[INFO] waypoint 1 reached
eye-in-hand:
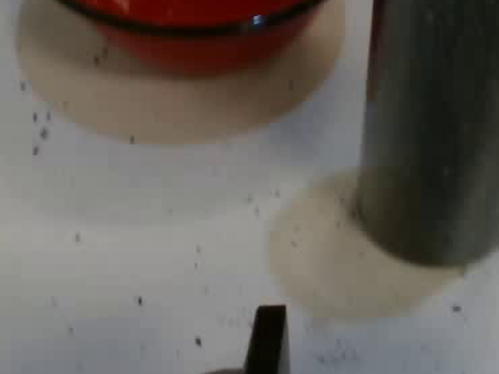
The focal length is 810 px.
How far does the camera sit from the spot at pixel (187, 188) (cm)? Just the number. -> 34.6
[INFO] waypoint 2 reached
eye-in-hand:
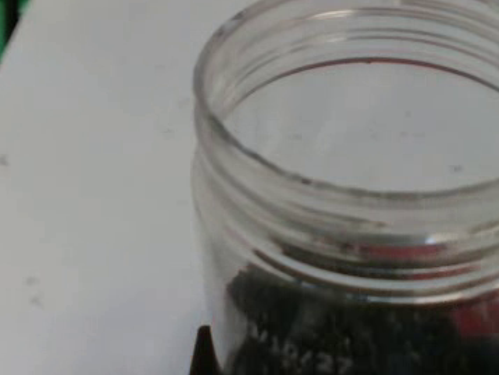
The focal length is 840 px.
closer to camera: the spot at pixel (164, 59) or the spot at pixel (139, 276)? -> spot at pixel (139, 276)
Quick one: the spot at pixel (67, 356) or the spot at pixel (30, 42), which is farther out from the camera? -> spot at pixel (30, 42)
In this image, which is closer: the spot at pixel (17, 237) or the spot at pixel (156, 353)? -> spot at pixel (156, 353)
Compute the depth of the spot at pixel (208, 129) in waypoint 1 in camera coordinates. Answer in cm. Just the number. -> 36.4
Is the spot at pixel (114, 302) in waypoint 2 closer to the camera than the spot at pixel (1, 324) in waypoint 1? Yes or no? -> no
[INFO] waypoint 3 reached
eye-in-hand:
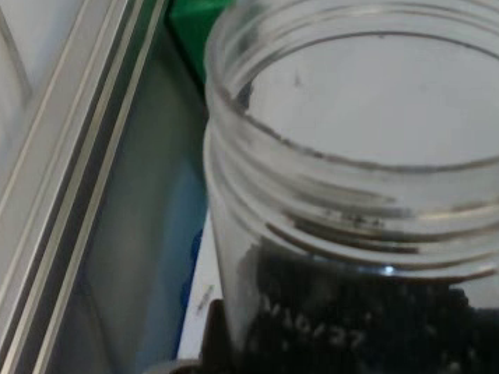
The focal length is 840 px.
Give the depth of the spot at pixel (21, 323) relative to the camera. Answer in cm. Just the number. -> 52.0
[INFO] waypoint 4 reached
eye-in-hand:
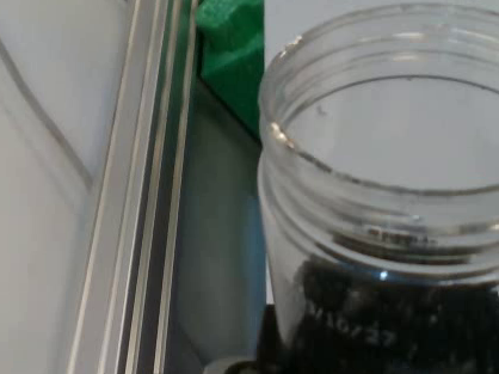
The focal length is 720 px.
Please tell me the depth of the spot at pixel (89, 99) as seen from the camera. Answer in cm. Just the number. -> 70.7
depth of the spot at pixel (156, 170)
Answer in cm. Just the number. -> 61.0
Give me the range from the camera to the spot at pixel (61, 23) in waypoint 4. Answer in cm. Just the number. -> 71.2
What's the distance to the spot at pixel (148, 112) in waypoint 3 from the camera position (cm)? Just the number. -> 90.1
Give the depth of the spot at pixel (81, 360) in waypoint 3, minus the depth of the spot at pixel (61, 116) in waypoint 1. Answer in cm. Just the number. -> 35.2
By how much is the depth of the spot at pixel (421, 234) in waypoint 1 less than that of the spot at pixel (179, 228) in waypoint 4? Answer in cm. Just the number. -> 31.5
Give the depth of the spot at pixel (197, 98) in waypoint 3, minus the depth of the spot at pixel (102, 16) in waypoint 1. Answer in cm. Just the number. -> 70.9
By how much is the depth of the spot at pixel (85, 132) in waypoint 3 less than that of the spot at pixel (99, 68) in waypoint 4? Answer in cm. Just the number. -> 11.3
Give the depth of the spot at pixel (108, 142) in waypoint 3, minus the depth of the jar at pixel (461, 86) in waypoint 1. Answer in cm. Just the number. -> 42.1
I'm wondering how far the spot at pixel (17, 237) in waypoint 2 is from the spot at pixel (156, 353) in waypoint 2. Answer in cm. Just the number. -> 14.3
